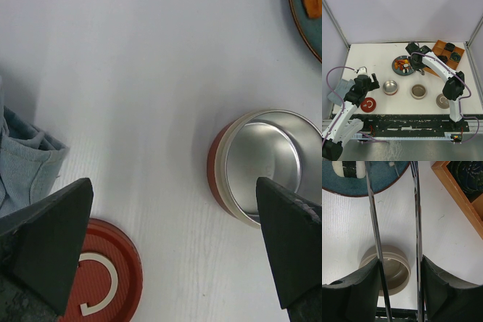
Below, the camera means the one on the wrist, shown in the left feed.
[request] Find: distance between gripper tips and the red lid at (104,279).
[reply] About 16.0 cm
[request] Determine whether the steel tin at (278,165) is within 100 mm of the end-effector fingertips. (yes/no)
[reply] No
